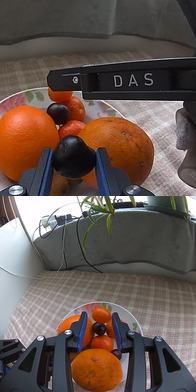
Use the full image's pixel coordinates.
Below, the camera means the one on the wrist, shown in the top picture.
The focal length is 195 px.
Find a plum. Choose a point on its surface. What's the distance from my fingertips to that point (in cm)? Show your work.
Where the fingertips would meet: pixel (73, 154), depth ≈ 13.1 cm
Plum: pixel (74, 160), depth ≈ 10.8 cm
Forward = object depth - fingertip depth = 10.8 - 13.1 = -2.3 cm
Right of the fingertips ≈ 0.0 cm
Down from the fingertips ≈ -0.2 cm
Straight-line distance = √(forward² + right² + down²) = √((-2.3)² + 0.0² + (-0.2)²) = 2.3 cm
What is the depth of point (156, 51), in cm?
54.3
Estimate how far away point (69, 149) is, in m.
0.109
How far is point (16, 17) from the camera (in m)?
0.322
